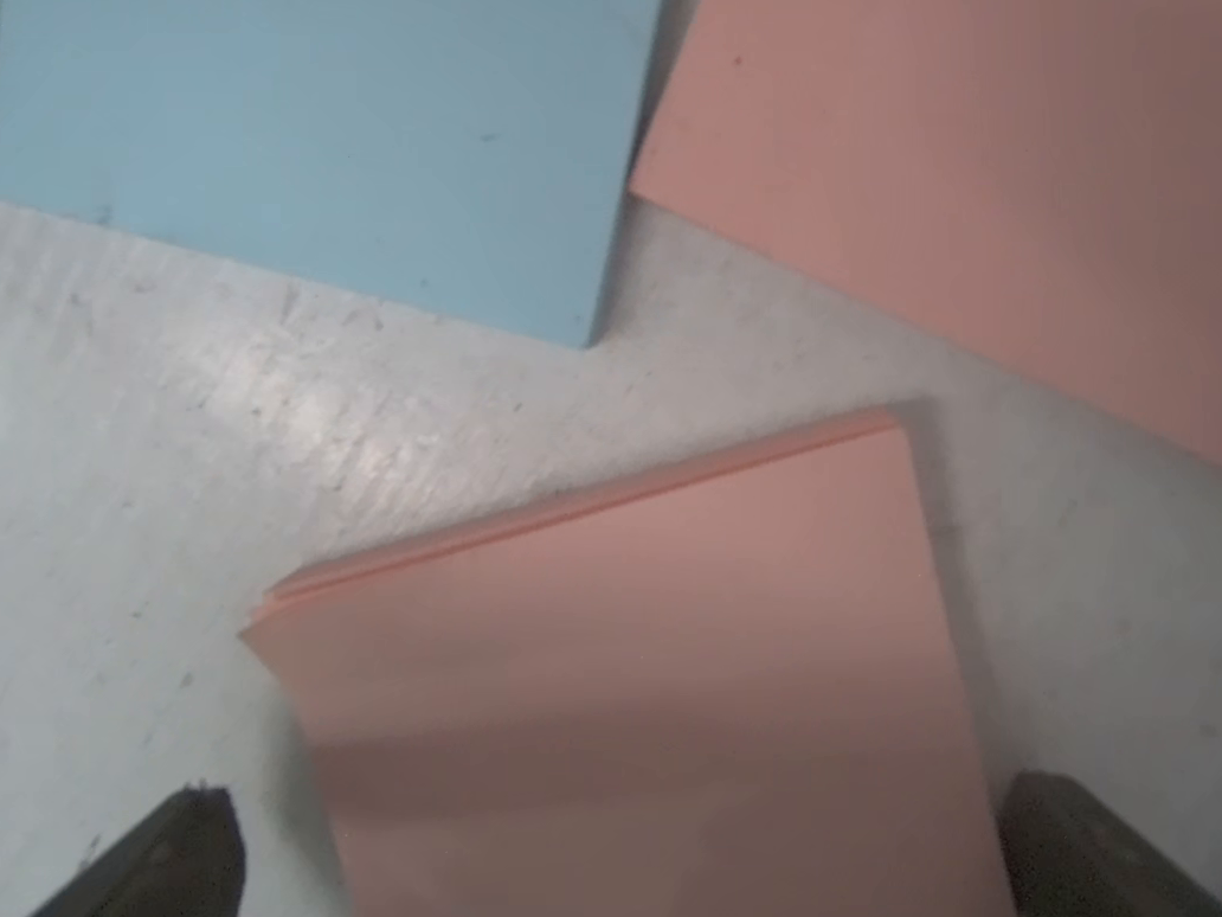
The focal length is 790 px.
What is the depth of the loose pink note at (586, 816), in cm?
9.3
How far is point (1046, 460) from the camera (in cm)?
9.2
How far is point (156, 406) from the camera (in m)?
0.103
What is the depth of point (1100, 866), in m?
0.074
